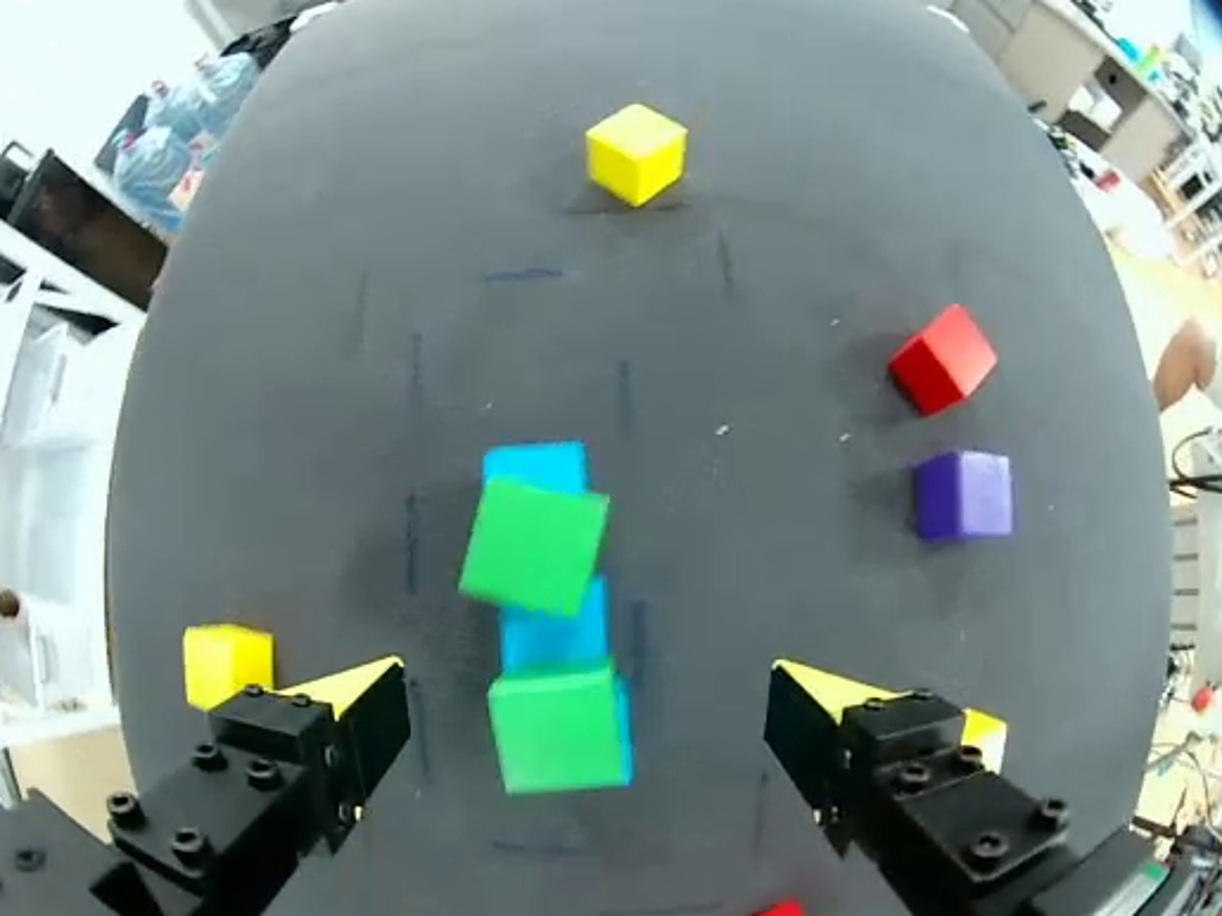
Which side of the green cube @ (532, 546), left or right in the image, would need padding to protect it from a sideways knock against the purple cube @ (959, 485)?
[A] right
[B] left
[A]
To slide the red cube @ (945, 361) toward the green cube @ (532, 546), which way do I push it, left or right, from the camera's view?
[A] right
[B] left
[B]
After the yellow cube @ (639, 143) and the red cube @ (945, 361) trade places, the yellow cube @ (639, 143) ends up on which side of where it started in the image, right or left?
[A] right
[B] left
[A]
If this image were rotated a full 360 degrees, on which side of the yellow cube @ (639, 143) would the purple cube @ (959, 485) be, right or left?
[A] left
[B] right
[B]
